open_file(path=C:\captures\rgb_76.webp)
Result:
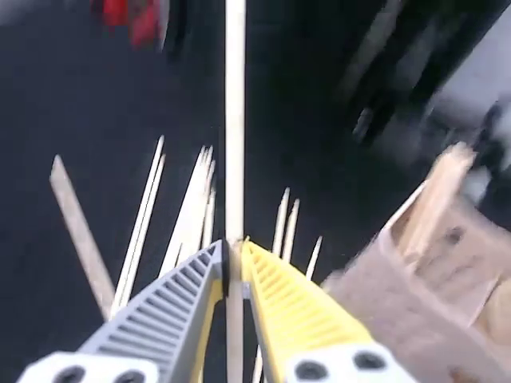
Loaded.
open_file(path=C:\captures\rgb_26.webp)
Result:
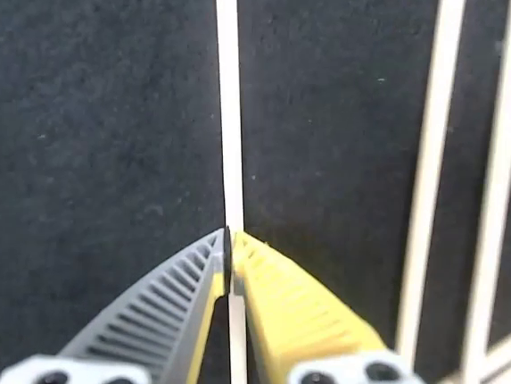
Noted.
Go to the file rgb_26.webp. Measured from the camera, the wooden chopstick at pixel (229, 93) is 13.2 cm away.
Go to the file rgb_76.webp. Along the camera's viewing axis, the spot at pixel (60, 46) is 51.7 cm out.
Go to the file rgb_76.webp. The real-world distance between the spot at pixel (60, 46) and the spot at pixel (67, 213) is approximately 28.5 cm.
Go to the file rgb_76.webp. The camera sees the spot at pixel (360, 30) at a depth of 52.2 cm.
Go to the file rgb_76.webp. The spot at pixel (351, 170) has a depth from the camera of 48.9 cm.
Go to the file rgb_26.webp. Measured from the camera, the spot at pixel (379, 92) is 13.6 cm away.
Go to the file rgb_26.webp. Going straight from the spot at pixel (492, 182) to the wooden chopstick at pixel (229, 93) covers 9.8 cm.
